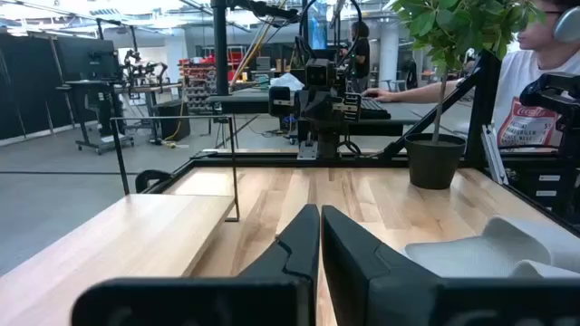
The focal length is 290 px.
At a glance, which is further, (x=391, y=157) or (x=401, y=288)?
(x=391, y=157)

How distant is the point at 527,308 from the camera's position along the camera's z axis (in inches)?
1.40

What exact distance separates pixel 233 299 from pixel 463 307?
28 mm

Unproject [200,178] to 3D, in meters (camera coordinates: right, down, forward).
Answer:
(-0.173, 0.024, 0.553)

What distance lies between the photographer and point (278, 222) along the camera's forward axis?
0.419 m

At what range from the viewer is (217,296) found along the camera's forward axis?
1.38 inches

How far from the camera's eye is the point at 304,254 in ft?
0.220

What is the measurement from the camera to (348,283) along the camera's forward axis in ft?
0.228

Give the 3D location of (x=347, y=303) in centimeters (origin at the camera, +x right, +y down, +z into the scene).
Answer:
(1.3, 3.3, 7.1)

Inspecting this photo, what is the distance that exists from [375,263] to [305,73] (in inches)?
19.51

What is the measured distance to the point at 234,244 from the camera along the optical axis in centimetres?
37.9

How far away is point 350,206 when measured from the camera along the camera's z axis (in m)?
0.451

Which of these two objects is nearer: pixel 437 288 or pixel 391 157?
pixel 437 288

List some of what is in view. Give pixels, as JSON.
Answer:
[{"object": "person", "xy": [544, 63]}]

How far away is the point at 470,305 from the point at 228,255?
0.351 meters

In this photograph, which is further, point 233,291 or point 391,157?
point 391,157

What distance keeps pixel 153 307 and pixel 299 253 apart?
0.038 m

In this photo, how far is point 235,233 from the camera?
40.1cm
